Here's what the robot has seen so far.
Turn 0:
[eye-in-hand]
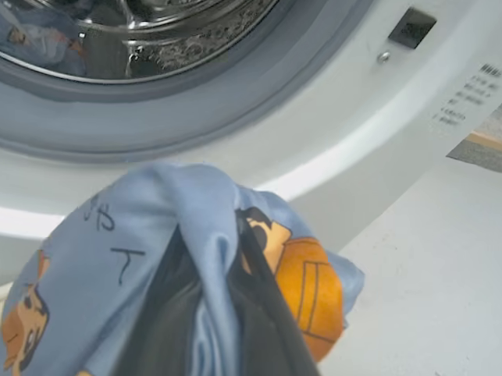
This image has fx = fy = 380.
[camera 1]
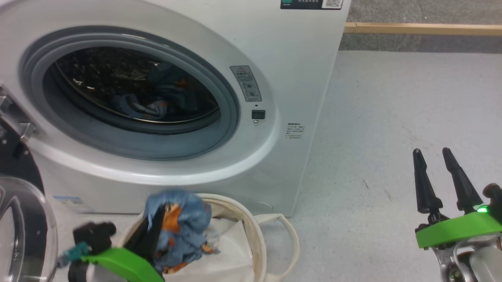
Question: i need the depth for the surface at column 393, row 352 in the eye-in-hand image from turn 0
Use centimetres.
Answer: 68 centimeters

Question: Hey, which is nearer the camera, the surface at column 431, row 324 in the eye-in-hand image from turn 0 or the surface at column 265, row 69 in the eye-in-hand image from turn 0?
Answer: The surface at column 265, row 69 in the eye-in-hand image from turn 0

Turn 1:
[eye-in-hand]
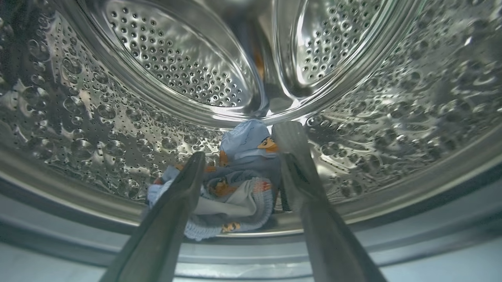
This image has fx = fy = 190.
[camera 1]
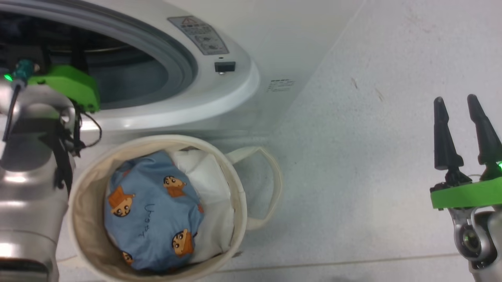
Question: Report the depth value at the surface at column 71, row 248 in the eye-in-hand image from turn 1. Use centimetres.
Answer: 13 centimeters

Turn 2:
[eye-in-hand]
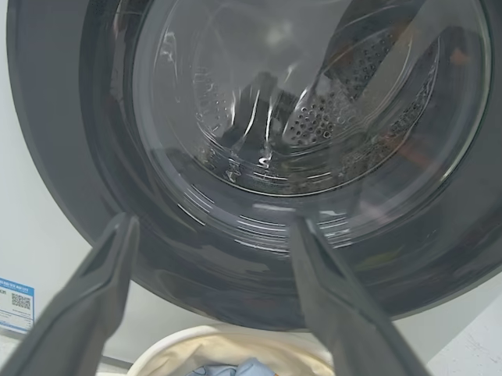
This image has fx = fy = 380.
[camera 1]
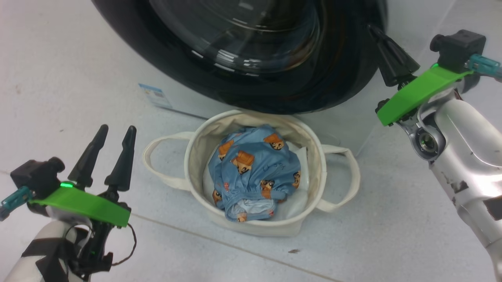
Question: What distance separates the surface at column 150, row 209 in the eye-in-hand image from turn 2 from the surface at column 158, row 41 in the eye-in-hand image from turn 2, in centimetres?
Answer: 15 centimeters

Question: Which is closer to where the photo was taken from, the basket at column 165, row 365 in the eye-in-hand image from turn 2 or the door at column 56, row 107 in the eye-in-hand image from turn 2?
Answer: The door

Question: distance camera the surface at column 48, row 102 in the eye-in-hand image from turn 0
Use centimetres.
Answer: 29 centimeters

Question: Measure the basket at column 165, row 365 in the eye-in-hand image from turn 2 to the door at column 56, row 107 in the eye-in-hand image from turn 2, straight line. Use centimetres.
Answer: 30 centimeters

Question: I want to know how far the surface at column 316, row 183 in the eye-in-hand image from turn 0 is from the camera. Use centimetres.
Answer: 31 centimeters

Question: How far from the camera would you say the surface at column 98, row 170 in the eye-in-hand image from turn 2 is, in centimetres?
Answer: 32 centimeters

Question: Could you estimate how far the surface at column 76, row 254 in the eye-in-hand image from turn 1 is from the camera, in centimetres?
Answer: 13 centimeters

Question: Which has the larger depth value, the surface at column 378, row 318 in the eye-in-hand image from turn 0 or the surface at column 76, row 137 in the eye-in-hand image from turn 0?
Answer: The surface at column 378, row 318 in the eye-in-hand image from turn 0

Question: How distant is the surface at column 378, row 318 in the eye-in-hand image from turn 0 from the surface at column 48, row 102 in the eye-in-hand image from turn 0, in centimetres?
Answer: 65 centimeters

